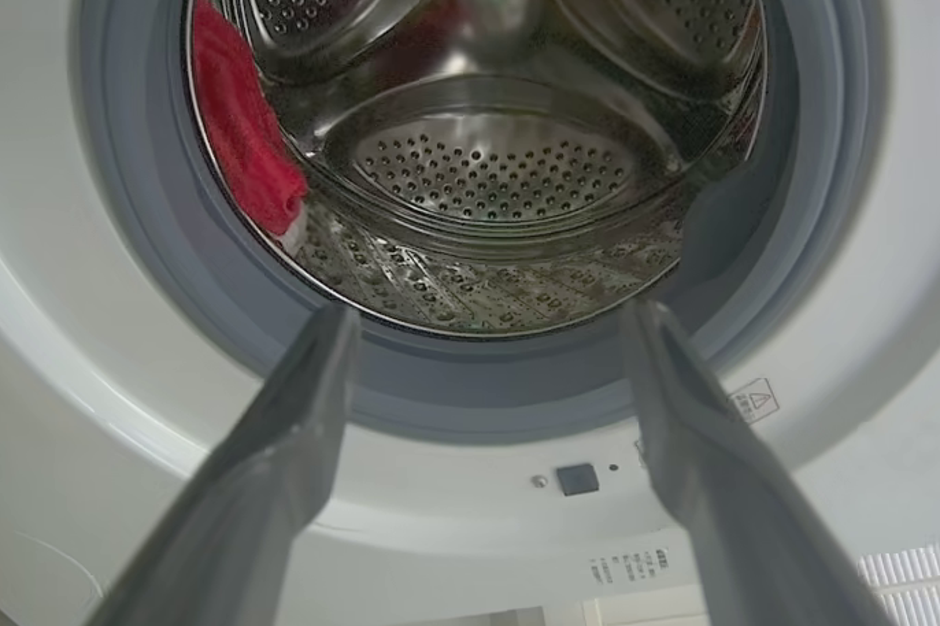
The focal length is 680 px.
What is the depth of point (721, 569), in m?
0.070
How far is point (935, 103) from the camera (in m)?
0.280
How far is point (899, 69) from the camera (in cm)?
27.5
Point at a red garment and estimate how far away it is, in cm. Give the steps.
Location: (266, 182)
Edge pixels: (206, 130), (268, 104)
Apparent size = sqrt((268 - 206)**2 + (130 - 104)**2) = 67 px
Real size ~ 4.1 cm
Depth = focal length * real size / apparent size = 680 * 4.1 / 67 = 41.6 cm
